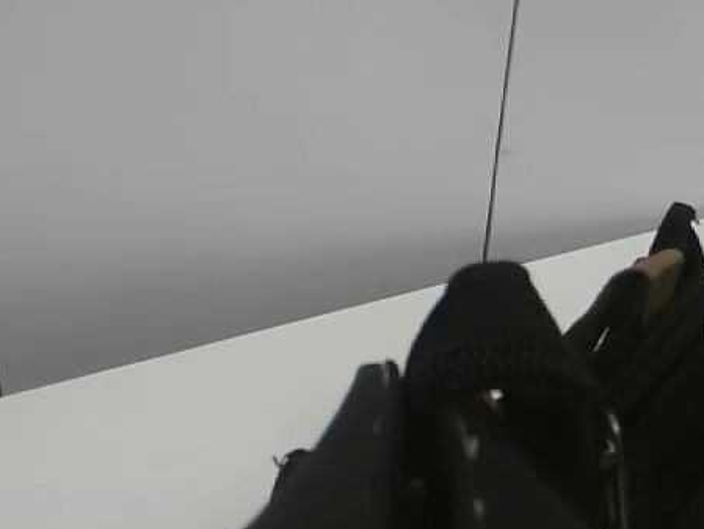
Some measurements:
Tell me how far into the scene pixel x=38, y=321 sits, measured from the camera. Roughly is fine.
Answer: 0.53 m
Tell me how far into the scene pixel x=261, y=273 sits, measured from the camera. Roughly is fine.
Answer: 0.58 m
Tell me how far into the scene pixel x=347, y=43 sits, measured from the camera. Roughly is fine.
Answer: 0.52 m
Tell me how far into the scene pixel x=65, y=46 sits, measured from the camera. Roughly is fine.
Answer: 0.45 m
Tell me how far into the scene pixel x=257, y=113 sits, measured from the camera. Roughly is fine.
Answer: 0.52 m
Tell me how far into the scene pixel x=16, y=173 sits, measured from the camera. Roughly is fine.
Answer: 0.48 m
